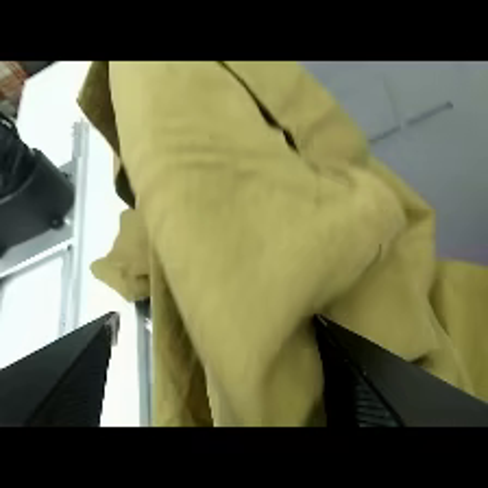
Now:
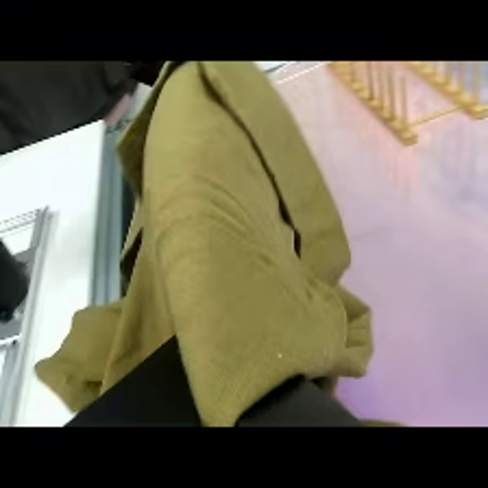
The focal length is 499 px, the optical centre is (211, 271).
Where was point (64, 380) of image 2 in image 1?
[119, 275]
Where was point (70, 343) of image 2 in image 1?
[121, 242]
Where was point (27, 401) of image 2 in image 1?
[87, 299]
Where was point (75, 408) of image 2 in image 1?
[130, 299]
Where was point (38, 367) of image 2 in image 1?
[93, 267]
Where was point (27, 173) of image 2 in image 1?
[61, 87]
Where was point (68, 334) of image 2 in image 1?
[118, 235]
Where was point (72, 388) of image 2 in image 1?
[127, 282]
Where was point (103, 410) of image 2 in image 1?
on the gripper
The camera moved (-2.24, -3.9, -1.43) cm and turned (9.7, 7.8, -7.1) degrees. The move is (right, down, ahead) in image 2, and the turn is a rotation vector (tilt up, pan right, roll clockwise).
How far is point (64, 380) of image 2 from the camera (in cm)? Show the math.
Match in image 1: (119, 275)
Lens distortion: small
Corrected for the turn = (119, 275) rotated by (-9.7, -7.8, 7.1) degrees = (39, 346)
Shift in y = 346 - 380 = -34 px
Pixels from centre = 346 - 271 = 75 px
Depth = (focal length * move down - pixels from centre * move ahead) / shift = (499 * (-3.9) - 75 * (-1.43)) / (-34) = (-1946.1 - (-107.25)) / (-34) = -1838.85 / (-34) = 54.1 cm
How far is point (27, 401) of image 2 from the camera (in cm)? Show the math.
Match in image 1: (87, 299)
Lens distortion: small
Corrected for the turn = (87, 299) rotated by (-9.7, -7.8, 7.1) degrees = (0, 367)
Shift in y = 367 - 401 = -34 px
Pixels from centre = 367 - 271 = 96 px
Depth = (focal length * move down - pixels from centre * move ahead) / shift = (499 * (-3.9) - 96 * (-1.43)) / (-34) = (-1946.1 - (-137.28)) / (-34) = -1808.82 / (-34) = 53.2 cm
